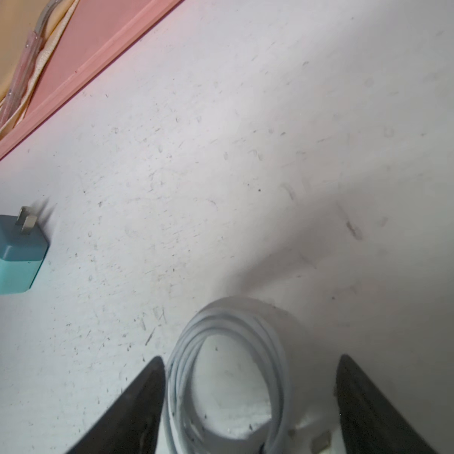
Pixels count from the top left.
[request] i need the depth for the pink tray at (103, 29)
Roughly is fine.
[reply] The depth is 20 cm.
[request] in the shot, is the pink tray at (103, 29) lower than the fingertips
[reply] No.
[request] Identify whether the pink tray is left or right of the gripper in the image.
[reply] The pink tray? left.
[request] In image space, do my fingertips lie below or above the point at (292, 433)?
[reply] The fingertips appear above the point at (292, 433) in the picture.
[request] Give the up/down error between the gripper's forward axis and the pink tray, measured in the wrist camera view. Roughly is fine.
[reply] I'd say 13 cm up.
